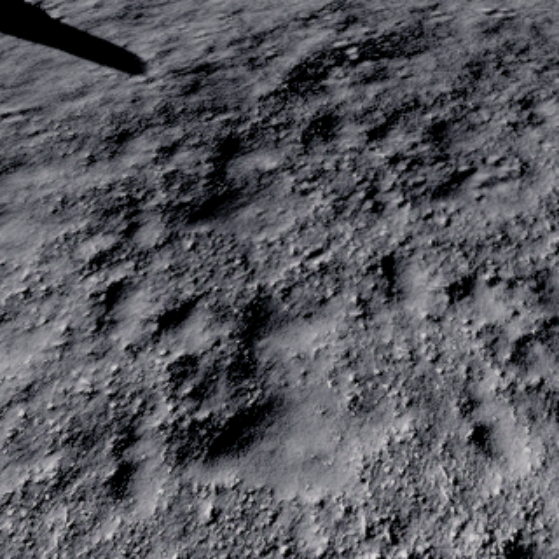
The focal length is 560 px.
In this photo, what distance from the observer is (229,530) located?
592 cm

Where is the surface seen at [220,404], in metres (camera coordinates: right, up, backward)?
(-0.75, -1.52, -6.92)

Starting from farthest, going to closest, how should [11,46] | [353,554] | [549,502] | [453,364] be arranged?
[11,46] → [453,364] → [549,502] → [353,554]

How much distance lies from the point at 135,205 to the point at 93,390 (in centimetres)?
360

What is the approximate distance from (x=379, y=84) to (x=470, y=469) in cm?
869

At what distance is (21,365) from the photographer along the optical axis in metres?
7.15

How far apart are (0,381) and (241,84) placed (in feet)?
27.0

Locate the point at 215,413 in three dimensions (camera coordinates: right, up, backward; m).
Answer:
(-0.80, -1.61, -6.83)

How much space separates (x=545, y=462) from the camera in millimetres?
6600

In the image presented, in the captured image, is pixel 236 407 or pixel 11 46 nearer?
pixel 236 407

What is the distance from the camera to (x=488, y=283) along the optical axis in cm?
843

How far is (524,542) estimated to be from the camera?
19.7 feet

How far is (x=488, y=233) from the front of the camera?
9168 millimetres

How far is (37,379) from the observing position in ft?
23.0

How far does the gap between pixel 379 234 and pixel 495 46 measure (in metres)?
7.69

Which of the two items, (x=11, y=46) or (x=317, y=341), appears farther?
(x=11, y=46)

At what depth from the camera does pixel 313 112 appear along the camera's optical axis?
11.5 meters

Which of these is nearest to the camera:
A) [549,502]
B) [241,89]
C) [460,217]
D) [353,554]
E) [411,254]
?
[353,554]

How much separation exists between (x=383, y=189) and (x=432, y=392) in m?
3.99

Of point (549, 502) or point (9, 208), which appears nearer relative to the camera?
point (549, 502)

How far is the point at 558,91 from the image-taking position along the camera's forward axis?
1228cm

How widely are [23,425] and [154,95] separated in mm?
7827

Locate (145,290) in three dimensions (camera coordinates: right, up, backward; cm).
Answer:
(-199, -16, -810)
